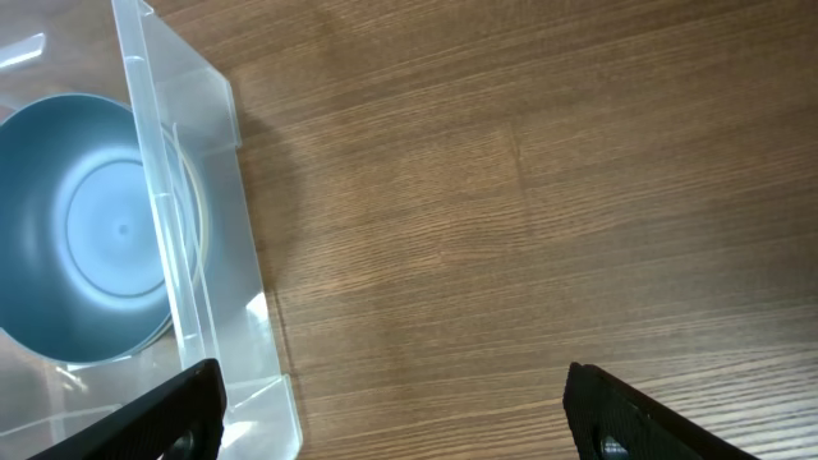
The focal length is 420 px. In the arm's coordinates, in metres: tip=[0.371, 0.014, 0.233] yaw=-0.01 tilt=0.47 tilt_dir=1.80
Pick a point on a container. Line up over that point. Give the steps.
Container: at (83, 46)
Spot straight below the gripper: (443, 280)
Offset right in the image ~ -0.266 m
Offset up in the image ~ 0.176 m
Image right, in the arm's axes = (cos(yaw), sin(yaw)) = (cos(-0.01), sin(-0.01)) = (1.000, -0.010)
Image up, in the arm's axes = (-sin(yaw), cos(yaw)) = (0.010, 1.000)
Move = offset right * image right + offset up * image up = -0.266 * (1.000, -0.010) + 0.176 * (0.010, 1.000) = (-0.264, 0.179) m
Goal = tip + move = (0.371, 0.014) + (-0.264, 0.179) = (0.107, 0.193) m
Distance to move = sqrt((-0.264)**2 + 0.179**2) = 0.319 m
Lined up before moving (within 0.02 m)? 0.319 >= 0.02, so no
